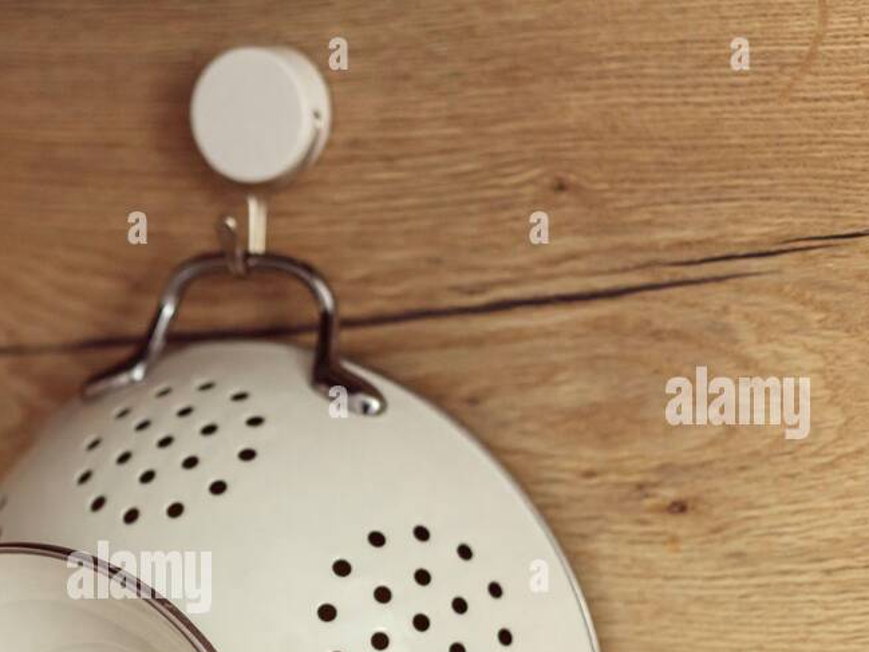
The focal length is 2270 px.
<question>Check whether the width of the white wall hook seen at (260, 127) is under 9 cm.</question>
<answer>yep</answer>
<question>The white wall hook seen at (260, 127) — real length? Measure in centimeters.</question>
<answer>7</answer>
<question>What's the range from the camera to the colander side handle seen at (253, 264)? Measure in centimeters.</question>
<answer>75</answer>
